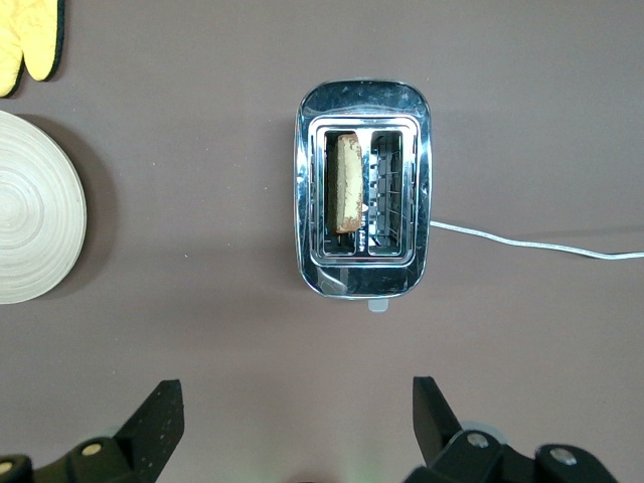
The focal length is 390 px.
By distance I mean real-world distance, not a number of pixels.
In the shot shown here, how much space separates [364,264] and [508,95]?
37.2 cm

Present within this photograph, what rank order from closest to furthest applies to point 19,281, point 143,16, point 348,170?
point 348,170, point 143,16, point 19,281

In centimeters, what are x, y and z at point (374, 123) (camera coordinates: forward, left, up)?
(42.8, -5.6, 13.2)

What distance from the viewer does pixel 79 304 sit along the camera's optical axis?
66.0 centimetres

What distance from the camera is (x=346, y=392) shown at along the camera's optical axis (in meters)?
0.67

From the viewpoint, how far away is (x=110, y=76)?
0.60m

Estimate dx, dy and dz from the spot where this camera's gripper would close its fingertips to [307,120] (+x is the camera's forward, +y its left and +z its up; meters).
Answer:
(0.266, 0.008, 0.196)

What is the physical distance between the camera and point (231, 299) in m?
0.65

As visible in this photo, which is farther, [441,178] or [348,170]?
[441,178]

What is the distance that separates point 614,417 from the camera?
0.67 metres

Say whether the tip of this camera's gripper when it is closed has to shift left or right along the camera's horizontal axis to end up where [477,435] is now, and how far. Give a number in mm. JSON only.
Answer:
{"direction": "right", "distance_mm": 53}

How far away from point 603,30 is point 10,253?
985mm

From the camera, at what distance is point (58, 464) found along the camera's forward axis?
10.4cm

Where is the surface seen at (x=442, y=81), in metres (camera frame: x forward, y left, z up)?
(0.591, -0.180, 0.247)

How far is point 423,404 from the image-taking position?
0.14 m

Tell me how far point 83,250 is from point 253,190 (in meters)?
0.30

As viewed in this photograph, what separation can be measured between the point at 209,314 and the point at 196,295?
39 millimetres

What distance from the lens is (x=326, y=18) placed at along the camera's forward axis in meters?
0.58

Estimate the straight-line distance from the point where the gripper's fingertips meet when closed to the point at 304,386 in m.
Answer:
0.54

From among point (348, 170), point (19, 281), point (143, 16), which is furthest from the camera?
point (19, 281)

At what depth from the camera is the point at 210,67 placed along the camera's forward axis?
23.48 inches

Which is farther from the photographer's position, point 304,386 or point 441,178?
point 304,386

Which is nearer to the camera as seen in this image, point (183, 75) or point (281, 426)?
point (183, 75)

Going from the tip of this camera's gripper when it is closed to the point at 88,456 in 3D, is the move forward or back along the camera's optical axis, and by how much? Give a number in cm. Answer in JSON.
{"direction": "back", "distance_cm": 6.3}

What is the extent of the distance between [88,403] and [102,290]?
0.21 m

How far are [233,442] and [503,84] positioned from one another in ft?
2.45

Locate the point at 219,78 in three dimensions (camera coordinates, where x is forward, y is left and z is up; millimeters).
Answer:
(599, 161, 254)
